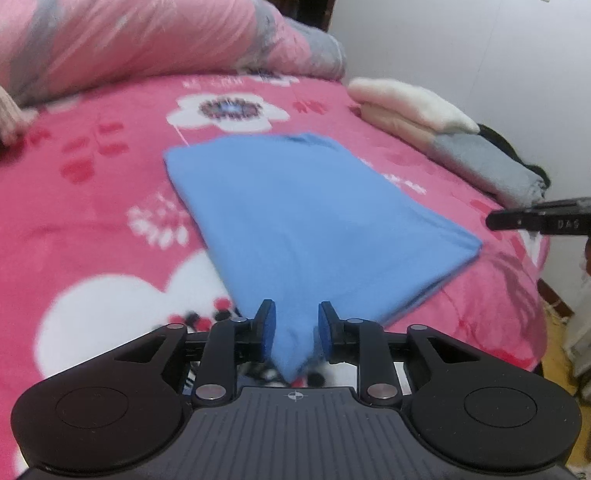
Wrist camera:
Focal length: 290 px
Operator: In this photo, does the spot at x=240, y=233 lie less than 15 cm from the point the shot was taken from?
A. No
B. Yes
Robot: A
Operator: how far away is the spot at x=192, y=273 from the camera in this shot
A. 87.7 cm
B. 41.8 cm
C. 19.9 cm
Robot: C
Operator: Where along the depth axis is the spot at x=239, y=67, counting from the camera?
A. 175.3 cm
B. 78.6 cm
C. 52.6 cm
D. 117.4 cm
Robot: B
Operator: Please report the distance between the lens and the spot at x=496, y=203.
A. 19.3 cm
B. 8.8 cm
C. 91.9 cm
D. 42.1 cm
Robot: D
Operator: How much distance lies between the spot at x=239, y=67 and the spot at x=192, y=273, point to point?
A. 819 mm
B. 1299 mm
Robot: A
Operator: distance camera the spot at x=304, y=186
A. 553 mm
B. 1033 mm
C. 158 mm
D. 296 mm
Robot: D
